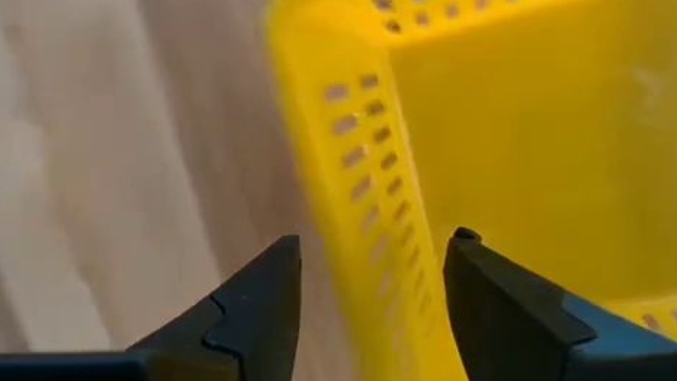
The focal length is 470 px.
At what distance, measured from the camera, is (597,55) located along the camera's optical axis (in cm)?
12.5

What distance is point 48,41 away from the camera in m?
0.149

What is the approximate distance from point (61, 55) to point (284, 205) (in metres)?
0.088

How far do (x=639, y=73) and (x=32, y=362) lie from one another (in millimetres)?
143

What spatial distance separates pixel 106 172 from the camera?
0.519 feet

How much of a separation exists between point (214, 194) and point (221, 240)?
1.6cm

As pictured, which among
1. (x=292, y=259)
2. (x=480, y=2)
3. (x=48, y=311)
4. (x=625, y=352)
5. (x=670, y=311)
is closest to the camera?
(x=625, y=352)

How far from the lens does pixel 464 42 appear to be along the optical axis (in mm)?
129

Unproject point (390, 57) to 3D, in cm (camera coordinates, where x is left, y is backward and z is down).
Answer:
(-1.5, -13.3, -3.8)

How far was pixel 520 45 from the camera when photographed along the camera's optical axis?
0.127 metres

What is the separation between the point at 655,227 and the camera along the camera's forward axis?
134 millimetres

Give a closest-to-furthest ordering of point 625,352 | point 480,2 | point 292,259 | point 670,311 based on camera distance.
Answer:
1. point 625,352
2. point 292,259
3. point 480,2
4. point 670,311

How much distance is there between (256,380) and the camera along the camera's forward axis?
0.212ft

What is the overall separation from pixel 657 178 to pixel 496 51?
0.186 feet

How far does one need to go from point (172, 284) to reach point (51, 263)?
1.89 inches

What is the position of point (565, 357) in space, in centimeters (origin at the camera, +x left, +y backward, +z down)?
(-2.9, -6.2, 2.2)

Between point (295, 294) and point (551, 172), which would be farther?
point (551, 172)

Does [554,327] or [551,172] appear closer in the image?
[554,327]

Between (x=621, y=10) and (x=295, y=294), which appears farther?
(x=621, y=10)

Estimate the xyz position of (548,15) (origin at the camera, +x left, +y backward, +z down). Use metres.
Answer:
(-0.056, -0.124, -0.047)

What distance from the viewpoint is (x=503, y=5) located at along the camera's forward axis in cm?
12.2

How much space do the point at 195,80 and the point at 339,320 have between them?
0.090m

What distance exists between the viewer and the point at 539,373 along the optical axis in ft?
0.224
